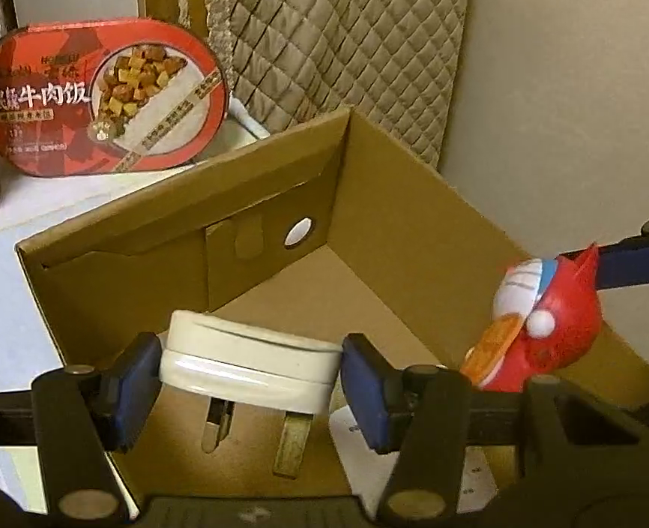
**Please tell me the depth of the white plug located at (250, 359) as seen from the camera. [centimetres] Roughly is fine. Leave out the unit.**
14

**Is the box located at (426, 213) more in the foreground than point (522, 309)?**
No.

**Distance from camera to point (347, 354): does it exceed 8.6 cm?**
Yes.

